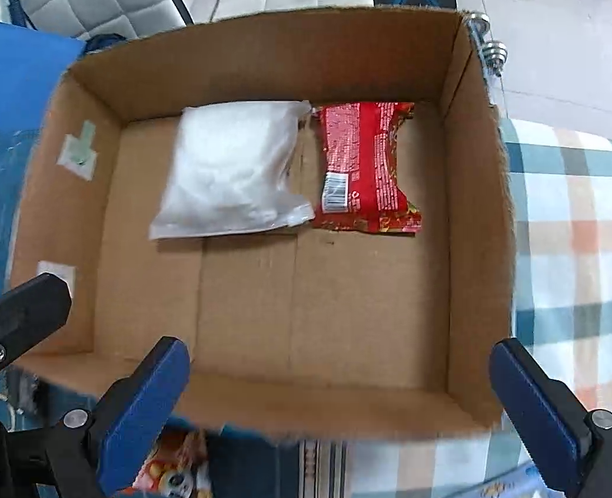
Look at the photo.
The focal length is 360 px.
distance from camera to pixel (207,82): 26.8 cm
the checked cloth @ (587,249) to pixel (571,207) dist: 4.1 cm
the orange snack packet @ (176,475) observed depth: 24.5 cm
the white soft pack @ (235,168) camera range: 24.4 cm
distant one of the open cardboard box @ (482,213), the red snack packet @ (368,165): the red snack packet
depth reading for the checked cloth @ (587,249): 24.2 cm
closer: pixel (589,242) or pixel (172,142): pixel (589,242)
